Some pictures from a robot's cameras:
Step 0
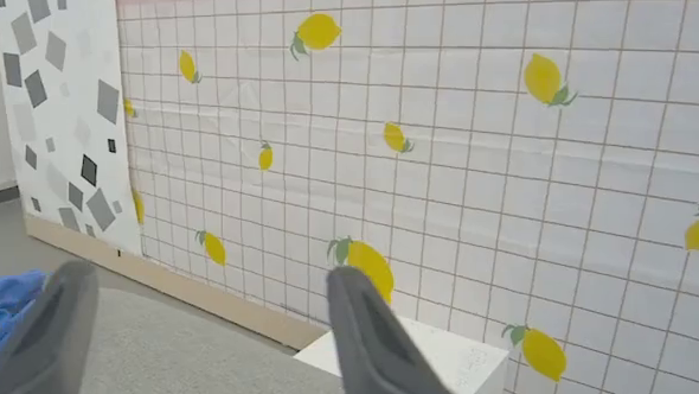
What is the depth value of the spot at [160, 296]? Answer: Roughly 48.8 inches from the viewpoint.
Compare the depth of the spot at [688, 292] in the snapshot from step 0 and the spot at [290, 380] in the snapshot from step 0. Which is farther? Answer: Farther: the spot at [688, 292] in the snapshot from step 0
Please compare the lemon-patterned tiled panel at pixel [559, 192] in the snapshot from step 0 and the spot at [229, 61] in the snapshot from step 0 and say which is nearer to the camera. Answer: Going with the lemon-patterned tiled panel at pixel [559, 192] in the snapshot from step 0.
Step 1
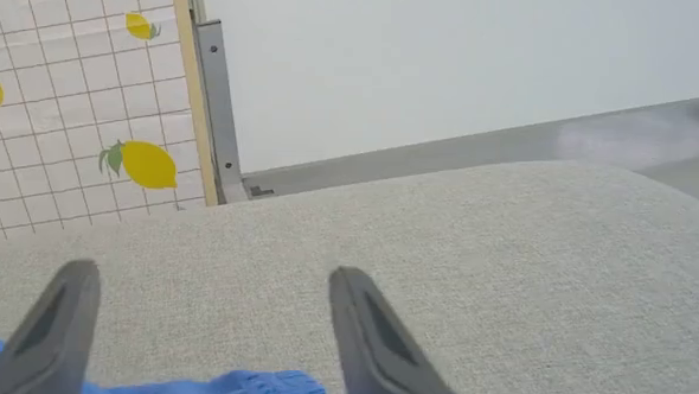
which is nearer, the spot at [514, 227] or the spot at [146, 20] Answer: Should be the spot at [514, 227].
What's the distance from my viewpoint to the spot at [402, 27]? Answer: Close to 41.9 inches.
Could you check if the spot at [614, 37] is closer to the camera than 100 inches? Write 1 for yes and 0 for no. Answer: 1
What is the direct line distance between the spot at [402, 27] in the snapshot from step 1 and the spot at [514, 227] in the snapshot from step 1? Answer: Roughly 29.6 inches in a straight line.
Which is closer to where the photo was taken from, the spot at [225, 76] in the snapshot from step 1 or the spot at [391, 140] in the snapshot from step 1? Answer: That's the spot at [225, 76] in the snapshot from step 1.
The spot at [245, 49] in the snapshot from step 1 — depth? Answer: Roughly 39.4 inches from the viewpoint.
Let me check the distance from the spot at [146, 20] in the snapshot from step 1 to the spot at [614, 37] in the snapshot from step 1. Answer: I get 32.7 inches.
